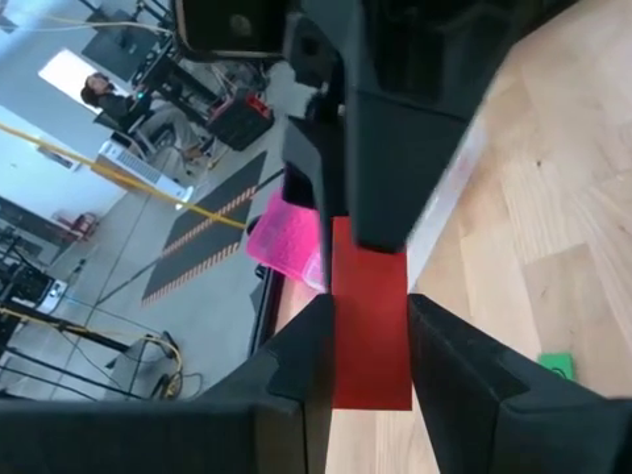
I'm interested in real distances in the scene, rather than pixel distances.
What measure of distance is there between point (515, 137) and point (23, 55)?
572.0 centimetres

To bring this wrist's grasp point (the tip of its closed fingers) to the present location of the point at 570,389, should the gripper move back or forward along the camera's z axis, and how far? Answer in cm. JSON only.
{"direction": "back", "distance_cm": 5.0}

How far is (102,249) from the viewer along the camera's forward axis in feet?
17.575

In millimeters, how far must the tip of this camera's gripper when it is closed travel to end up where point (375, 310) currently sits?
5

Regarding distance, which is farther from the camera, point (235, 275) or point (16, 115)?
point (16, 115)

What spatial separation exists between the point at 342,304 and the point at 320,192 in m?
0.047

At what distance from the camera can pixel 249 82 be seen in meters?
4.186

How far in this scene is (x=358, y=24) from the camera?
0.099 metres

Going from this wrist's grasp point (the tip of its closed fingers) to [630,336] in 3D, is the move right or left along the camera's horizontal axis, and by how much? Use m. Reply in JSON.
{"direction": "right", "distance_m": 0.171}

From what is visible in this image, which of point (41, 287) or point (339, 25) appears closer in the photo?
point (339, 25)

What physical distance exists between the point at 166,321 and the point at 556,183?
3.147 meters

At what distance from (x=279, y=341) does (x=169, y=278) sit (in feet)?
12.226

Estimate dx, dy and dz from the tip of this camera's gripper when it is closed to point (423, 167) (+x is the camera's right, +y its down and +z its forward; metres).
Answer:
(0.010, -0.036, -0.012)

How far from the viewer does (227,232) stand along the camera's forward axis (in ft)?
10.494

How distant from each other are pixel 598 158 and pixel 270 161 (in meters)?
3.136

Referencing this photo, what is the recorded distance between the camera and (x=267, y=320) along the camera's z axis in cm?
52.0

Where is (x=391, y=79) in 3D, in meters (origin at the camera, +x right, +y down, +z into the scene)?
(0.018, -0.037, 0.099)

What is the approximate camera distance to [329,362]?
87mm

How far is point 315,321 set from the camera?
88 mm

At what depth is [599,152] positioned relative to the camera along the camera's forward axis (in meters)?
0.318

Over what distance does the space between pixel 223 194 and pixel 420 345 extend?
3.788m

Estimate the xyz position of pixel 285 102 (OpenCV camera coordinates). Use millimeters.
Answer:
(-275, -1209, 3846)

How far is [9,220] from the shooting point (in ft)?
16.043

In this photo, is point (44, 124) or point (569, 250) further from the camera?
point (44, 124)

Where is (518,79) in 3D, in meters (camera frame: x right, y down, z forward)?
(0.208, -0.162, 0.430)

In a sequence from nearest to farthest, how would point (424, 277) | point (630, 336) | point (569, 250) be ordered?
point (630, 336)
point (569, 250)
point (424, 277)

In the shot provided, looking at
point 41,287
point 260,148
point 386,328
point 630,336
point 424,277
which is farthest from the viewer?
point 41,287
